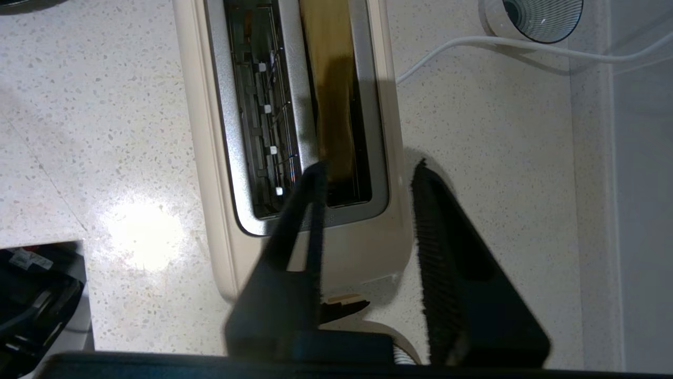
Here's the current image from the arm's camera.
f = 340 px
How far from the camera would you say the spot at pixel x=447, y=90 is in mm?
409
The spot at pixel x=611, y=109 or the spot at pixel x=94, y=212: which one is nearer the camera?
spot at pixel x=94, y=212
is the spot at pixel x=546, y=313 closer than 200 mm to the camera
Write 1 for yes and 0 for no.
0
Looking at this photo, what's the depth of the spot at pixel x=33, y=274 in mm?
807
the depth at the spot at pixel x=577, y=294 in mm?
478
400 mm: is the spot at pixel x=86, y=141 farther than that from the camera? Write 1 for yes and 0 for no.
0
